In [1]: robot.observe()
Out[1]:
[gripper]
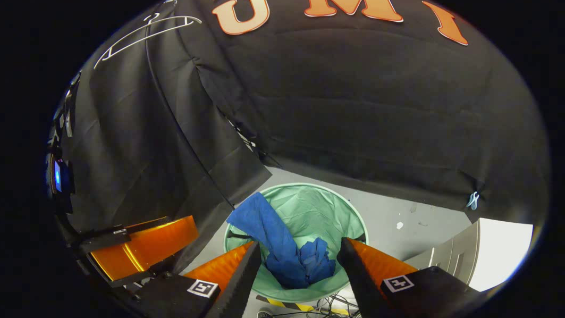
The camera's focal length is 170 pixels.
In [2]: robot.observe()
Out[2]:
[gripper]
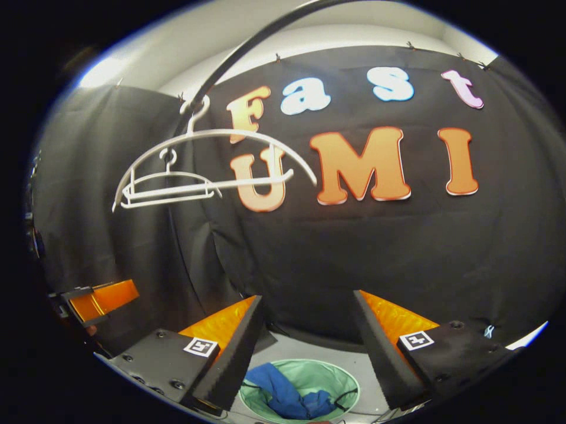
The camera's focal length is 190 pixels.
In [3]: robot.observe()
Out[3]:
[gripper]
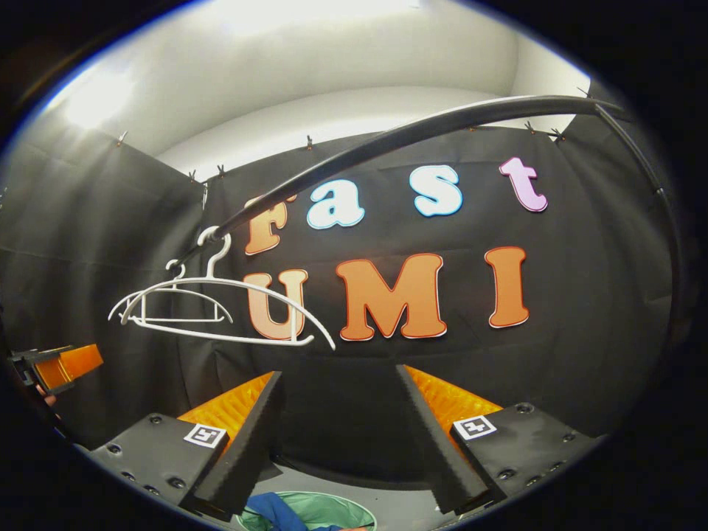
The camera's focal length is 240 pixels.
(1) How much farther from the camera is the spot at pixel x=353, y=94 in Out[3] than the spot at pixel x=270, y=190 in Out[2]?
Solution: 72.9 centimetres.
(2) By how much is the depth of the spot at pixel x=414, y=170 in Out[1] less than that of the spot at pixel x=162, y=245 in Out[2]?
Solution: 15.3 centimetres.
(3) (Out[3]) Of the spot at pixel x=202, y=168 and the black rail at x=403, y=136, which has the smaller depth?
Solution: The black rail at x=403, y=136.
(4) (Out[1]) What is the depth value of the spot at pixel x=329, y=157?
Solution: 100.4 centimetres.
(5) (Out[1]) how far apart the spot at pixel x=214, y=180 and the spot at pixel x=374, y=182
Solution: 109.4 centimetres.
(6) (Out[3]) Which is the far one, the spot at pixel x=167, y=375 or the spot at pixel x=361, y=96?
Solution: The spot at pixel x=361, y=96.
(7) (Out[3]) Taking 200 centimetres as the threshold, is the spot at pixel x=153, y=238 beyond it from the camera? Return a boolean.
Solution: False
